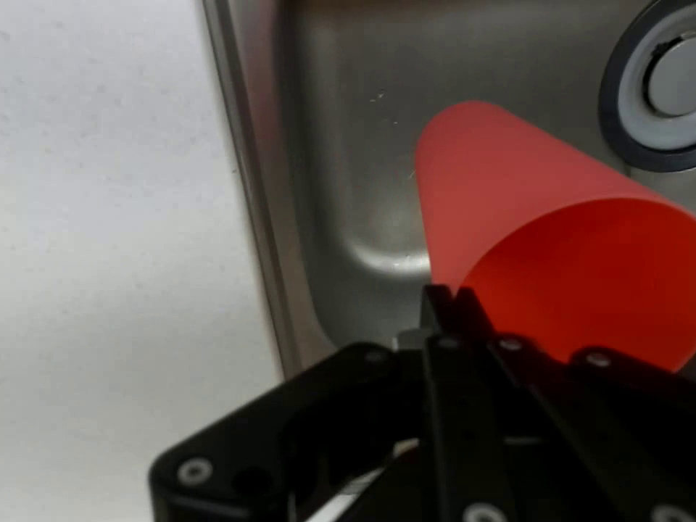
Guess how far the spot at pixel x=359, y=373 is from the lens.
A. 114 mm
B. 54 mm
A
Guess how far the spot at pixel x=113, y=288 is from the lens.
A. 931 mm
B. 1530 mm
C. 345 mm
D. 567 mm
C
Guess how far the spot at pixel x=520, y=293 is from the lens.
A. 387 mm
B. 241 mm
B
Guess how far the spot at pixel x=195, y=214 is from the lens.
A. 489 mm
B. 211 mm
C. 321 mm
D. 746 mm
C
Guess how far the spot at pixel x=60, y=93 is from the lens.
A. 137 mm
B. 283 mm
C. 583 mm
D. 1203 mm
B
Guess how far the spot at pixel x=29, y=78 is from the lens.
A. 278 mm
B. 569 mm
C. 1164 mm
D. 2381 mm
A
